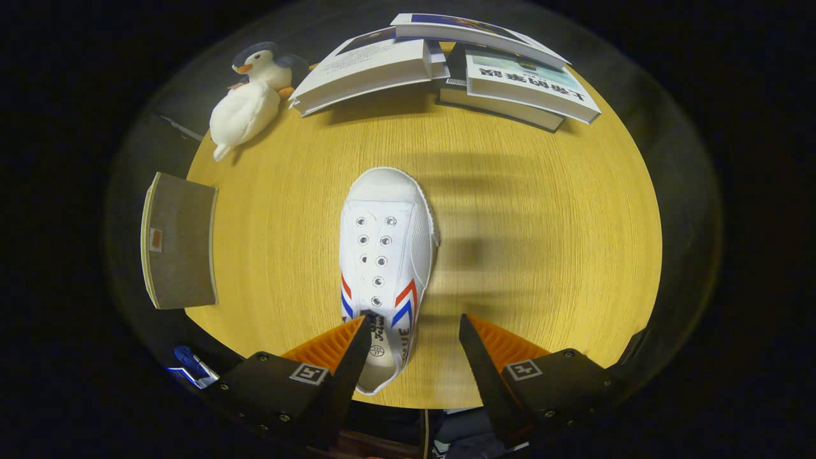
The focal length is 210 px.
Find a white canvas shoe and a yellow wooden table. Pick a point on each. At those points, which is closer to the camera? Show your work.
White canvas shoe: at (385, 255), depth ≈ 16.6 cm
Yellow wooden table: at (542, 255), depth ≈ 19.4 cm
Comparison: 16.6 < 19.4
Answer: white canvas shoe
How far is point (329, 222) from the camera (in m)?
0.231
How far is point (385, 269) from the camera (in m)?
0.165
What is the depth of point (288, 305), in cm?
23.4
